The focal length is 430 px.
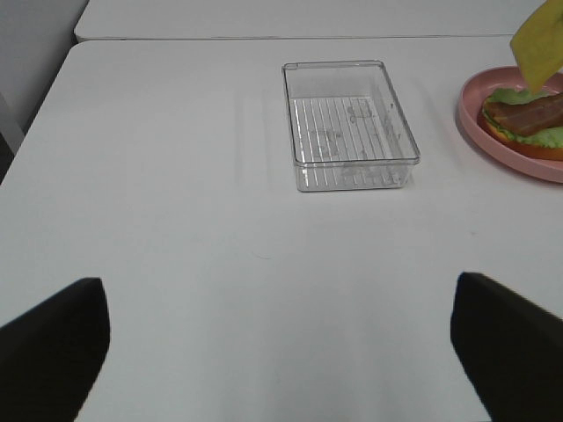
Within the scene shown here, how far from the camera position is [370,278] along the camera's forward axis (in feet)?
1.34

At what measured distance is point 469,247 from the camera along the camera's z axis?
1.424 ft

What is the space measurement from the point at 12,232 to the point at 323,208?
314 mm

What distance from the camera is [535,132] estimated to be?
1.672ft

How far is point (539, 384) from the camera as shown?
0.09 m

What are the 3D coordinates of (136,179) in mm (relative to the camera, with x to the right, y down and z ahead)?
(-160, -13, 487)

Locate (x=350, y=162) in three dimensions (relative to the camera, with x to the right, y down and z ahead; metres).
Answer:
(0.073, -0.031, 0.450)

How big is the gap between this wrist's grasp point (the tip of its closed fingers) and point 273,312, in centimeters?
27.3

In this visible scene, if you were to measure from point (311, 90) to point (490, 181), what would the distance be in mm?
253

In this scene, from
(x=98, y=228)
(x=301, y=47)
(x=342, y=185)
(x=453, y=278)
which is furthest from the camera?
(x=301, y=47)

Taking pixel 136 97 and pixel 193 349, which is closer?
pixel 193 349

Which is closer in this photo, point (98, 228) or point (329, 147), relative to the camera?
point (98, 228)

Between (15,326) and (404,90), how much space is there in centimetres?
59.4

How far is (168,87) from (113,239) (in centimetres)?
25.9

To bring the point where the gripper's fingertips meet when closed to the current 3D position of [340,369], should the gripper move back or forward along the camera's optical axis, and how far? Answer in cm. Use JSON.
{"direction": "forward", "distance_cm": 22.9}

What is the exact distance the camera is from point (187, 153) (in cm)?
51.8

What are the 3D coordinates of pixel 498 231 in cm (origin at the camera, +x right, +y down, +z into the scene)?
(22.3, 4.1, 44.8)

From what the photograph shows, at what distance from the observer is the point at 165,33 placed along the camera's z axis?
0.70 metres

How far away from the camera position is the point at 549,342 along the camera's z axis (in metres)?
0.08

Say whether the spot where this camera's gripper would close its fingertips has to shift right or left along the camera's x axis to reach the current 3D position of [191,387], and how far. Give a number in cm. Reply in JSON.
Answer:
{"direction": "left", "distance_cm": 6.9}

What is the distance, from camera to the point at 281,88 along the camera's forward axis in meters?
0.61

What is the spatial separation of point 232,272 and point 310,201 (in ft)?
0.39

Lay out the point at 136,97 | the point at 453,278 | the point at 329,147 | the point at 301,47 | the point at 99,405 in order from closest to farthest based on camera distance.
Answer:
the point at 99,405 → the point at 453,278 → the point at 329,147 → the point at 136,97 → the point at 301,47

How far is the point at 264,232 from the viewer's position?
44.3 centimetres

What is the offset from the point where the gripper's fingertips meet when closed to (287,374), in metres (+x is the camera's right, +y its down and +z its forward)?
(0.006, 0.113, 0.226)

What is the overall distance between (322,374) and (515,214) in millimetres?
274
